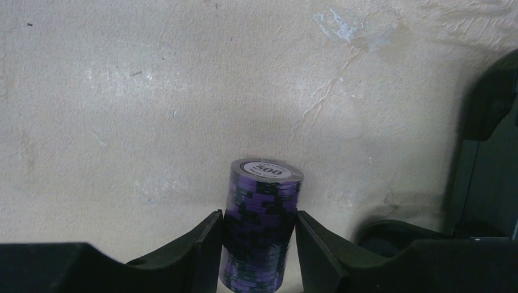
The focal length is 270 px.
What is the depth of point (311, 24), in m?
0.144
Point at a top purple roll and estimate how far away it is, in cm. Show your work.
Position in the image: (256, 170)
Edges: (231, 168), (303, 175)
Span in the image = sqrt((303 - 231)^2 + (175 - 168)^2) = 72 px
Actual span ≈ 3.8 cm
Depth = focal length * actual span / span in the image = 270 * 3.8 / 72 = 14.2 cm
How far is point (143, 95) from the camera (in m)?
0.149
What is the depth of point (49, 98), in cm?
14.6
